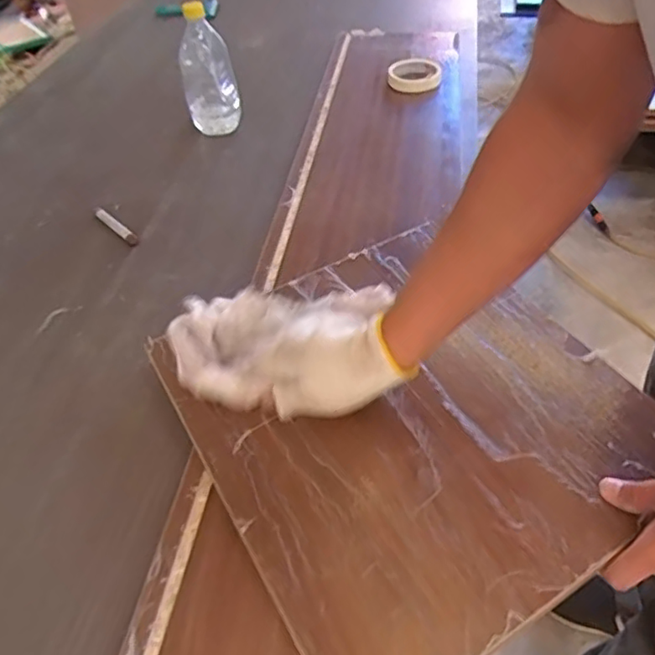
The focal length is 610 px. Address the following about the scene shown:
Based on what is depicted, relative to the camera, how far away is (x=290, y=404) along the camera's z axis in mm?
536

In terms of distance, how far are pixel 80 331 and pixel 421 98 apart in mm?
657

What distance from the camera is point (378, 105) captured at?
1009mm

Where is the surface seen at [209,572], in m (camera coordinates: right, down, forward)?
(-0.092, 0.192, 0.487)

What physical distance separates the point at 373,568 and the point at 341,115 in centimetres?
75.3

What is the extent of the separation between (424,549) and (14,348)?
48.7 cm

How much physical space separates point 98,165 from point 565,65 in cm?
72.4

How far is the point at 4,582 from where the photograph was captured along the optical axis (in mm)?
507

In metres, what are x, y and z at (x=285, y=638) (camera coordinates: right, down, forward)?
(-0.030, 0.226, 0.450)

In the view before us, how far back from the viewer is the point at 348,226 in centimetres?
77.6

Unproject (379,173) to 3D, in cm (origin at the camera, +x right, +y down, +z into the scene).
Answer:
(7.5, -22.1, 86.2)

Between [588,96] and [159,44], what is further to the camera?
[159,44]

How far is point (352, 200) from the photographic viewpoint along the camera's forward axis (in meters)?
0.817

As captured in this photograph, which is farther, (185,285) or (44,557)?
(185,285)

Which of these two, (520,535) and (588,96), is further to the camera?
(520,535)

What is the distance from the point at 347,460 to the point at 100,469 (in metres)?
0.232

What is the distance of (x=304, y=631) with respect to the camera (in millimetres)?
431

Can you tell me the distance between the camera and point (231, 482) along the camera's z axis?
521 millimetres

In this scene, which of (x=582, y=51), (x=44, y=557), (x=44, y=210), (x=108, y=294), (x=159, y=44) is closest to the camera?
(x=582, y=51)

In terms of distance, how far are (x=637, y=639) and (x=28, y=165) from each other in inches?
41.90

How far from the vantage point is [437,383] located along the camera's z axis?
0.567 meters

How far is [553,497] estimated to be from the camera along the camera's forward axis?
482 millimetres

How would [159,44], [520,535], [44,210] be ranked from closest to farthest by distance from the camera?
[520,535]
[44,210]
[159,44]
